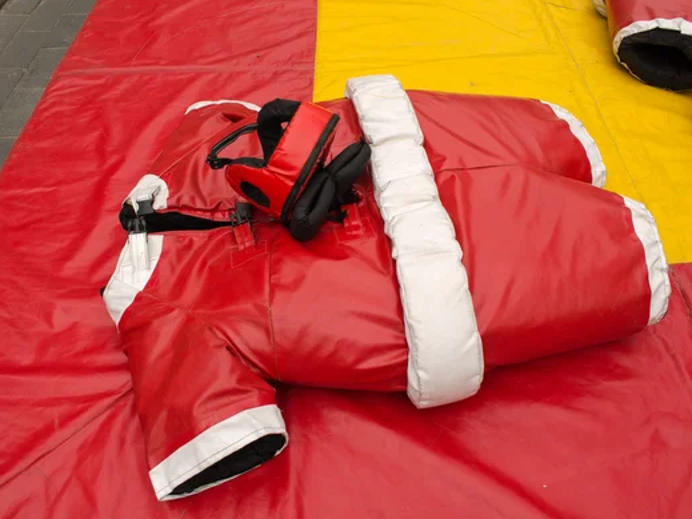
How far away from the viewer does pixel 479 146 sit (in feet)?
4.58

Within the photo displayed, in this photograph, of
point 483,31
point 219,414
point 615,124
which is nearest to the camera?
point 219,414

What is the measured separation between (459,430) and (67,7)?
2613 mm

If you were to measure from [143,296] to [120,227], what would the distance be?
510 millimetres

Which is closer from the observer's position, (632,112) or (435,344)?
(435,344)

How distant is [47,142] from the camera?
1.93 meters

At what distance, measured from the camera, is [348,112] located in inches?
60.3

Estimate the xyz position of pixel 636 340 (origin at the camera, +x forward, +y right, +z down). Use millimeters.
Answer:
(1415, 721, 202)

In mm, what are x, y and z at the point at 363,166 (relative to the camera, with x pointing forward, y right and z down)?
(1281, 39, -212)

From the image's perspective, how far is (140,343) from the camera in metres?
1.21

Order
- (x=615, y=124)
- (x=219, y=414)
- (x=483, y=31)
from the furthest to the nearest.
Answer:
(x=483, y=31)
(x=615, y=124)
(x=219, y=414)

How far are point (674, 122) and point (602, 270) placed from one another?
1.00 metres

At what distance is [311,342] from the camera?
1.16 metres

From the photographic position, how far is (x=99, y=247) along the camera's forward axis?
1.63m

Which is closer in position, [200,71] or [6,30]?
[200,71]

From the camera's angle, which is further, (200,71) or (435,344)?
(200,71)

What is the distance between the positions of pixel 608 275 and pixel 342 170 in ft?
2.04

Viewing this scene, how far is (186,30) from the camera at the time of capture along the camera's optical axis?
90.6 inches

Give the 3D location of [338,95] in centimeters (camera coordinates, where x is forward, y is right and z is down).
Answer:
(204, -3, -59)

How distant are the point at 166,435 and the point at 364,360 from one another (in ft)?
1.38

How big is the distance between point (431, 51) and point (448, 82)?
205 millimetres

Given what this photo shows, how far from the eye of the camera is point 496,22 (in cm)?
231

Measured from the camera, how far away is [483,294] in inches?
46.6
